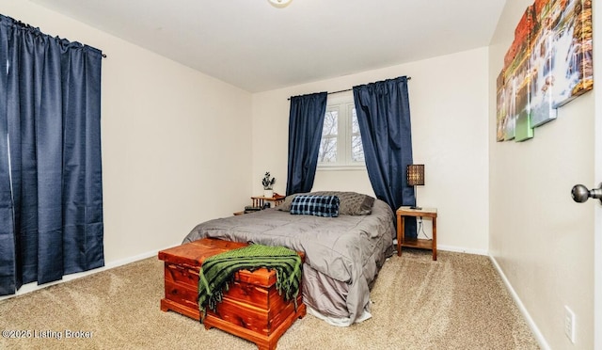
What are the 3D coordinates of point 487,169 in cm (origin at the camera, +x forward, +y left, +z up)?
(303, -214, 6)

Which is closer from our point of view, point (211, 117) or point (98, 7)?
point (98, 7)

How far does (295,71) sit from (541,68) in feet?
9.13

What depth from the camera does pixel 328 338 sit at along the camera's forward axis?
1.55 meters

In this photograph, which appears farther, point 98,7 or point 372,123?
point 372,123

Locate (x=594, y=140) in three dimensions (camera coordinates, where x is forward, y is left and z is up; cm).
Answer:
(94, -104, 12)

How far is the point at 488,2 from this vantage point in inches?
87.7

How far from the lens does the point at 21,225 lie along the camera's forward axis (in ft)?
6.87

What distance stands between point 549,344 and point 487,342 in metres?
0.27

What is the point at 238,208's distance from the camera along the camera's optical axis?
439 cm

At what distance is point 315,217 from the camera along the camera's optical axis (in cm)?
271

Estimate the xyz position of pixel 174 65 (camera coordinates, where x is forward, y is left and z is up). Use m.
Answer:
(3.37, 1.61, 1.40)

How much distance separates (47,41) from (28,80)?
0.38 metres

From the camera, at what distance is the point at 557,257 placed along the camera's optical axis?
129cm

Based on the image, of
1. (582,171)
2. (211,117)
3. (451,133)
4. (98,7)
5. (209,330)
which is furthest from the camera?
(211,117)

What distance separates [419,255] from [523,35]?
2279mm

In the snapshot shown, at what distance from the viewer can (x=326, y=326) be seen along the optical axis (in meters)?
1.67

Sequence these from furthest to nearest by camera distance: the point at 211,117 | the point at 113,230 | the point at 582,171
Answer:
the point at 211,117 → the point at 113,230 → the point at 582,171

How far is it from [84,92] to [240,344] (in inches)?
101

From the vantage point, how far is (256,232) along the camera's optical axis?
2.10m

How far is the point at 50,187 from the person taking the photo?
2207 mm

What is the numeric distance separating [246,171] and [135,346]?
3245 millimetres
